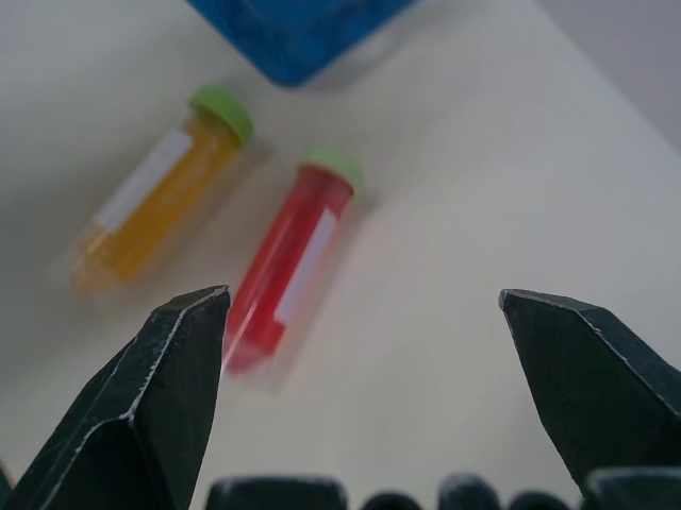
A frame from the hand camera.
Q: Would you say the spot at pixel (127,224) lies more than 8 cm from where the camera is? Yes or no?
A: yes
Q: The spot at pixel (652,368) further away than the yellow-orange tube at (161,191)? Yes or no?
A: no
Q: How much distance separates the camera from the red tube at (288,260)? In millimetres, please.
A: Around 198 mm.
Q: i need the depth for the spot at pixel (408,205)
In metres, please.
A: Its depth is about 0.235 m.
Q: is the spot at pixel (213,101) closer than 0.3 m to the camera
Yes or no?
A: yes
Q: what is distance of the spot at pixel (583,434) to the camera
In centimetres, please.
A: Roughly 7.2 cm.
